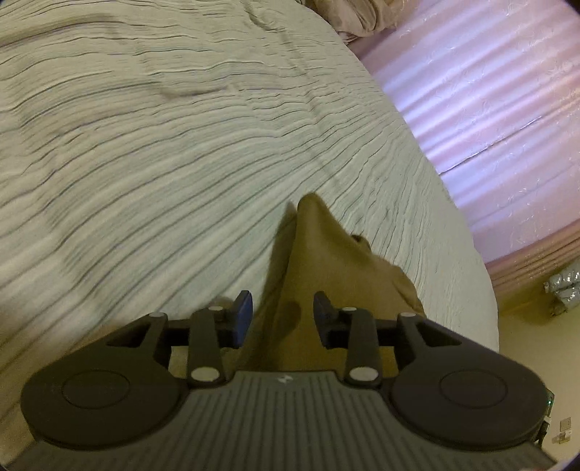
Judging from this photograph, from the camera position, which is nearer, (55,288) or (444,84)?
(55,288)

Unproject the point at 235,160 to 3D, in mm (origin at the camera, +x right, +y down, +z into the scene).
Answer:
(-38, -62, 209)

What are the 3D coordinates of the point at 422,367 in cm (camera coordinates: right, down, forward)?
(3.7, 3.4, 6.0)

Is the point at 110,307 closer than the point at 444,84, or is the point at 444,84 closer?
the point at 110,307

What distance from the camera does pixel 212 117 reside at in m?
0.208

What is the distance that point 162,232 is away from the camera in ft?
0.484

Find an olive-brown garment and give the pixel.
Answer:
[326,261]

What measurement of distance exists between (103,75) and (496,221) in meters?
2.177

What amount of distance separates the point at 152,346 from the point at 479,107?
1.988 meters

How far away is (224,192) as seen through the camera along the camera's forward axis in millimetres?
189

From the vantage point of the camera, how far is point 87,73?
0.134 metres

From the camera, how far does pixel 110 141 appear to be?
0.459ft

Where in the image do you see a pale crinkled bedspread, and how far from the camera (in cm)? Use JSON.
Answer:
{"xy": [163, 163], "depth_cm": 16.1}

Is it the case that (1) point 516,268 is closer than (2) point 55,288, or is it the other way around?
(2) point 55,288

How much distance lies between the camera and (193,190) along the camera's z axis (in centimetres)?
17.1

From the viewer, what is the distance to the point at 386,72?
1.461 m

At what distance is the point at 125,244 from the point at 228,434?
0.396 feet

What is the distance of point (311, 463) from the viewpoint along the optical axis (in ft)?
0.119

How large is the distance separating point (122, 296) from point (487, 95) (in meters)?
2.006
